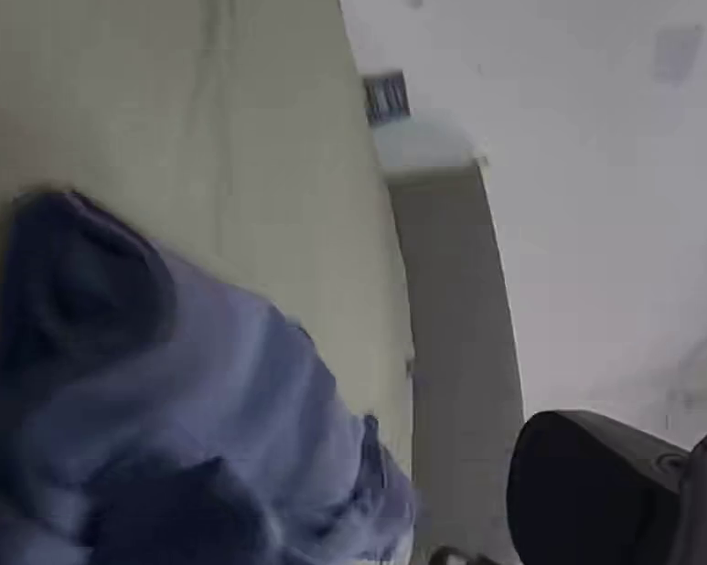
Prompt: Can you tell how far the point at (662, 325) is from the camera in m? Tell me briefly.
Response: Its depth is about 3.38 m.

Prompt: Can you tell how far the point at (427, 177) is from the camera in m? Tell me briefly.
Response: Its depth is about 1.55 m.

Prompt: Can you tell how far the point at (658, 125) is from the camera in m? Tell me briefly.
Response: Its depth is about 1.54 m.

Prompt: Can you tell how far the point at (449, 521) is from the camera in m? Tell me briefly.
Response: Its depth is about 1.11 m.

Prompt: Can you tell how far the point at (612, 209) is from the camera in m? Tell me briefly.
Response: Its depth is about 1.98 m.

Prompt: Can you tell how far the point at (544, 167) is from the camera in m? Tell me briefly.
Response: Its depth is about 1.71 m.

